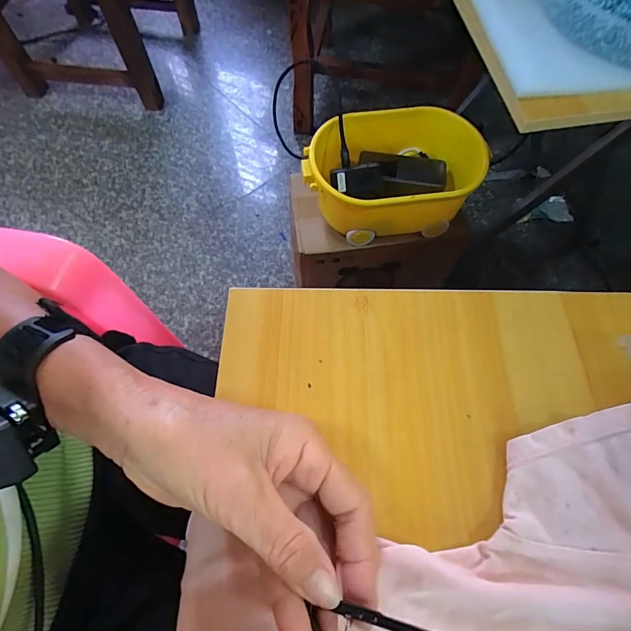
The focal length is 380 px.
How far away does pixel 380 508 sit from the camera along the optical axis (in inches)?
8.16

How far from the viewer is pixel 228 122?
1065 mm

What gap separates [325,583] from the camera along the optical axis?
0.527 feet

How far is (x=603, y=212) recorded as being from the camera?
2.764 ft

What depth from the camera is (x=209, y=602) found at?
189 millimetres

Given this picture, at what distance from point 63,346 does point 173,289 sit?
68.7cm

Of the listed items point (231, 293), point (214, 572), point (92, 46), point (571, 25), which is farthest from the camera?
point (92, 46)

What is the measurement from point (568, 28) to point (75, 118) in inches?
47.39

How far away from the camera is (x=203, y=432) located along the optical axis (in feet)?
0.544

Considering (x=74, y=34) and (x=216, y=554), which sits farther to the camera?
(x=74, y=34)

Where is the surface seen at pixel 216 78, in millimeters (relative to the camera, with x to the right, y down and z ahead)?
(-299, -717, 1155)

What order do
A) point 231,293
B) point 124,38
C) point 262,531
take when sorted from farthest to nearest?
point 124,38 > point 231,293 > point 262,531

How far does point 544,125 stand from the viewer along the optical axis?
33.6 cm

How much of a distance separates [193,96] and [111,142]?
0.273 meters

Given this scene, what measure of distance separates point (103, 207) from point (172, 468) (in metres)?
0.985

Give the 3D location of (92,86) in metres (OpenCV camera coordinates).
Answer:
(-0.628, -0.646, 1.074)

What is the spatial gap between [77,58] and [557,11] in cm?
138.5

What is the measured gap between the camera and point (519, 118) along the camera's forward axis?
0.336 metres

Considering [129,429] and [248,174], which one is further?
[248,174]

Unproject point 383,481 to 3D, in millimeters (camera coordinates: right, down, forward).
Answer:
(38, 92, 212)

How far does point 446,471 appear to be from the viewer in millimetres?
214

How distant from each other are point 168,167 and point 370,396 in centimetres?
99.3

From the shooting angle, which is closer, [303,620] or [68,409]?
[303,620]
